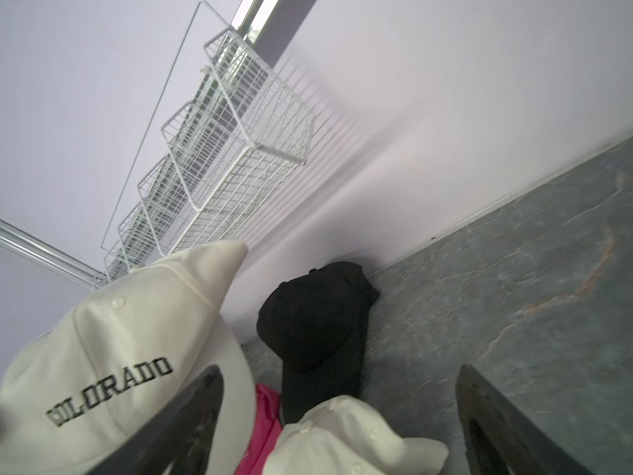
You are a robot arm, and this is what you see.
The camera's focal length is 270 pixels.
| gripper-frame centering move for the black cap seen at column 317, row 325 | Left by 0.03 metres and down by 0.21 metres |
